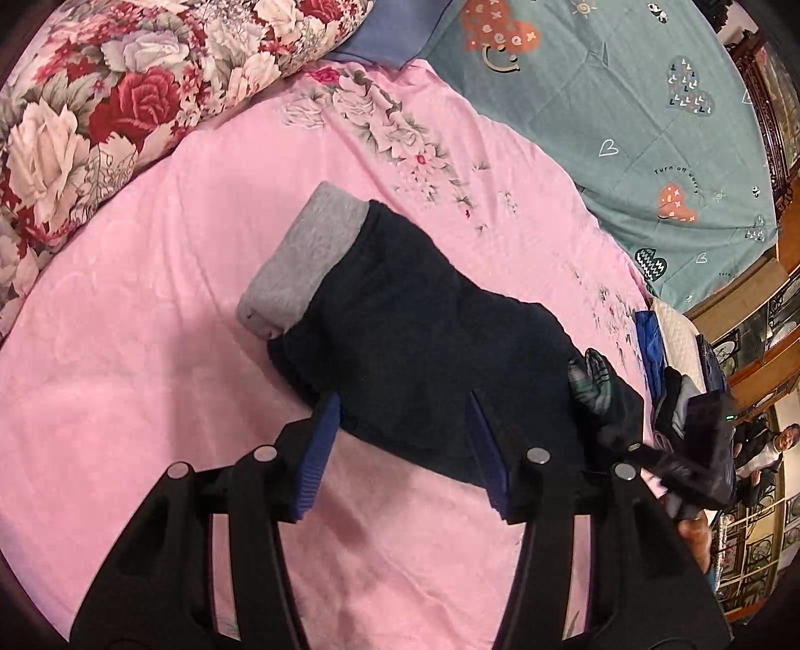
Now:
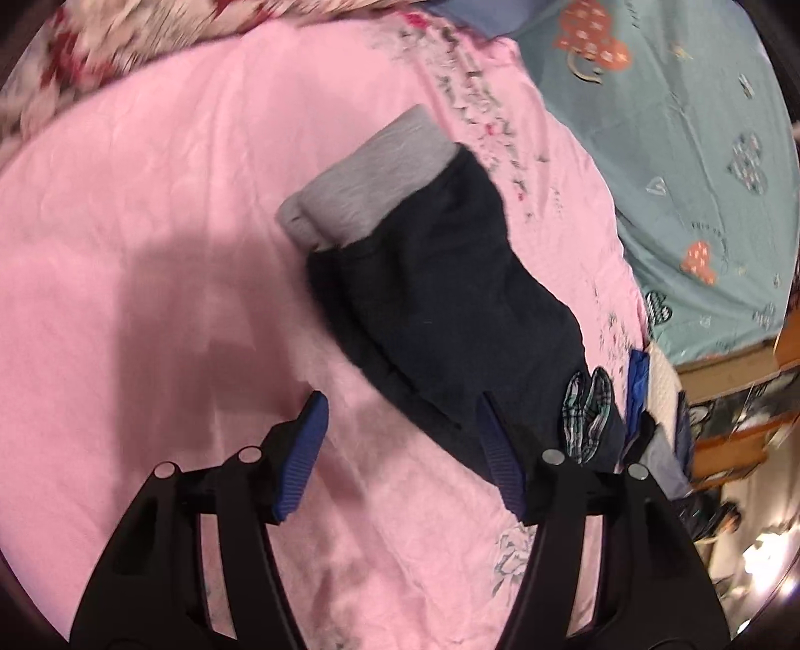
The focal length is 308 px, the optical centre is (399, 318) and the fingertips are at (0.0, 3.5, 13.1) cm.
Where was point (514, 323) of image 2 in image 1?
[471, 345]
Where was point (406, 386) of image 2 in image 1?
[375, 431]
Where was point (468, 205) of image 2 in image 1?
[391, 257]
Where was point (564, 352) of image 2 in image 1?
[543, 349]
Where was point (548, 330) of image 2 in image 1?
[513, 337]
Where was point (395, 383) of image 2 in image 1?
[365, 431]
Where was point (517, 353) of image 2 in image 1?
[483, 369]
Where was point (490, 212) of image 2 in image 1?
[418, 252]
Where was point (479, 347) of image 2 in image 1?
[435, 376]
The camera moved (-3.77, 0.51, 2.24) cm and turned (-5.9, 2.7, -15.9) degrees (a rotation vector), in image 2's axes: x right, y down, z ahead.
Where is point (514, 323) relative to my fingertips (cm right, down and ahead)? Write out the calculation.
Match in image 1: (471, 345)
Lens distortion: too large to triangulate
Depth ≈ 18.8 cm
Right of the camera ≈ 7.4 cm
Down from the camera ≈ 0.4 cm
Offset = (right, down, depth) − fingertips = (7.4, 0.4, 18.8) − (0.0, 3.5, 13.1) = (7.4, -3.1, 5.7) cm
Between the fingers? no
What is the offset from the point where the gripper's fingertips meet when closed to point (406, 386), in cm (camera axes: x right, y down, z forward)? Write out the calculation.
Match in image 1: (375, 431)
Lens distortion: small
Without the rotation = (375, 431) rotated by (5.9, -2.7, 15.9) degrees = (336, 385)
Shift in x = 336 − 406 = -70 px
Pixels from centre = 336 − 399 = -63 px
Depth = (focal length × move right − pixels from centre × move ahead) / shift = (308 × (-3.77) − (-63) × 2.24) / (-70) = (-1161.16 − (-141.12)) / (-70) = -1020.04 / (-70) = 14.6 cm
Right of the camera = (x − centre x) × depth / focal length = (406 − 399) × 14.6 / 308 = 0.3 cm
Down from the camera = (y − centre y) × depth / focal length = (386 − 318) × 14.6 / 308 = 3.2 cm
Offset = (right, down, depth) − fingertips = (0.3, 3.2, 14.6) − (0.0, 3.5, 13.1) = (0.3, -0.3, 1.5) cm
Between the fingers? no
